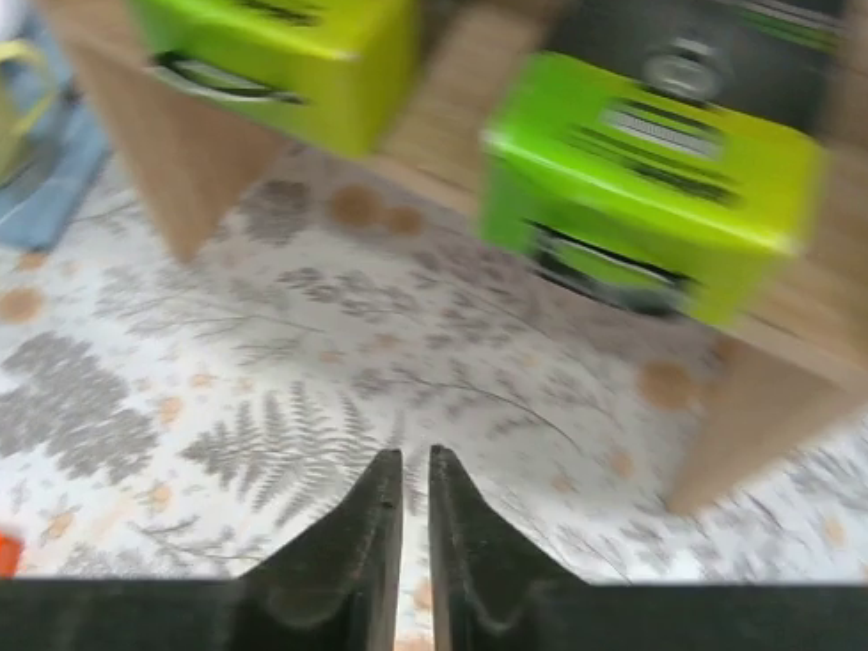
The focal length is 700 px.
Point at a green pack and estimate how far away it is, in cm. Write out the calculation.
Position in the image: (655, 153)
Edges: (512, 90), (817, 138)
Span in pixels = √((817 - 512)² + (138 - 90)²) = 309 px
Actual span ≈ 9.9 cm
Depth = focal length × actual span / span in pixels = 700 × 9.9 / 309 = 22.4 cm
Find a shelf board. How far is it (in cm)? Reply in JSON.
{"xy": [813, 314], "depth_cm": 25.5}
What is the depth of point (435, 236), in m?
0.522
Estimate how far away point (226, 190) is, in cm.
50.9
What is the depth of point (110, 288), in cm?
49.9
